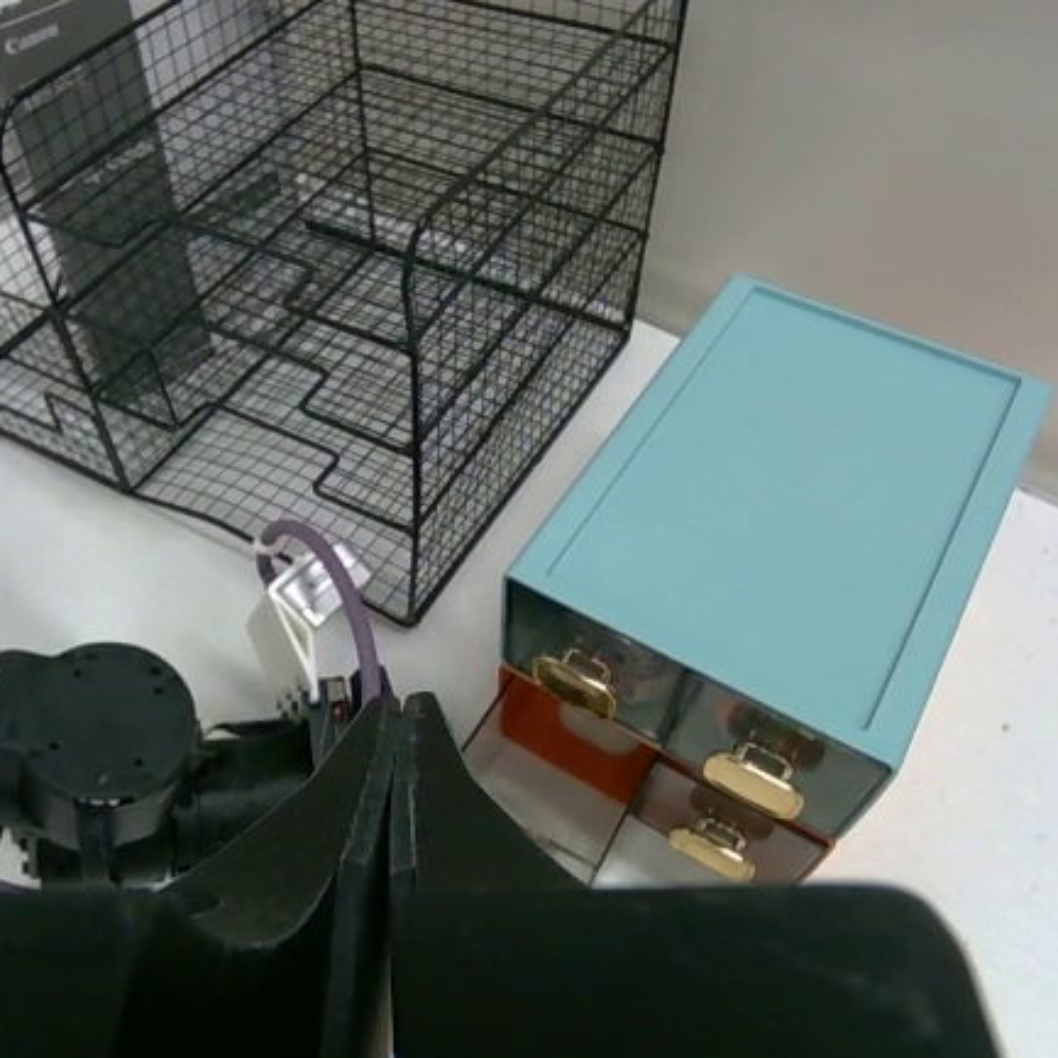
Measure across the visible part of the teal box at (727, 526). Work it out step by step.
Real size ≈ 15.9 cm
Endpoints: (587, 469), (958, 620)
Apparent size = √((958 - 587)² + (620 - 469)²) = 401 px
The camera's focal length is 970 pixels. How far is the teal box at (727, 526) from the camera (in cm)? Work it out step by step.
Distance = focal length · real size / apparent size = 970 · 15.9 / 401 = 38.5 cm
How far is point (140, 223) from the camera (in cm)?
58.9
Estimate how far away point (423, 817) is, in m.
0.094
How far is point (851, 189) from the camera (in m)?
0.557
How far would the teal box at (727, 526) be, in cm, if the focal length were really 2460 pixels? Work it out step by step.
Distance = focal length · real size / apparent size = 2460 · 15.9 / 401 = 97.5 cm
